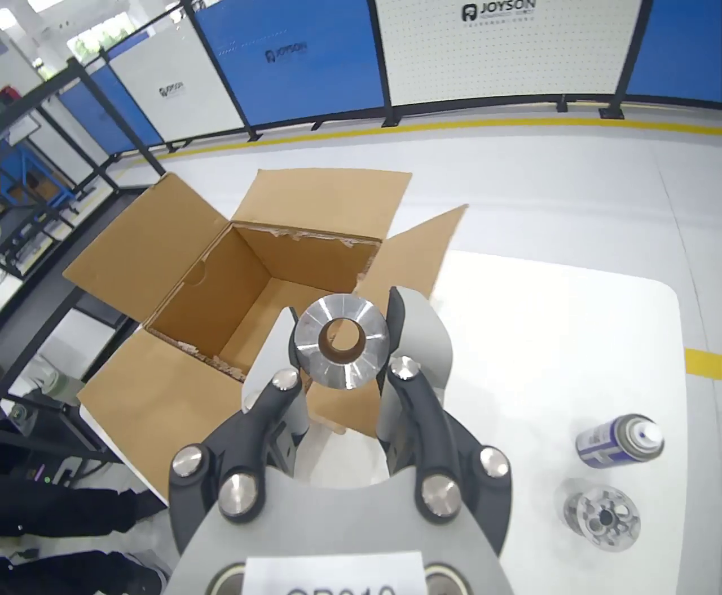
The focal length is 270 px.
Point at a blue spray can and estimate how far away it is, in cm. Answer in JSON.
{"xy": [616, 439], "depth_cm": 24.4}
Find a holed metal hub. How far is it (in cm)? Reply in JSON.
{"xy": [604, 509], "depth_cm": 24.2}
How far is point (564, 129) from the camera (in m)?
1.643
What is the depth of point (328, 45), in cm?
191.4
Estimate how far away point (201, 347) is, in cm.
49.4
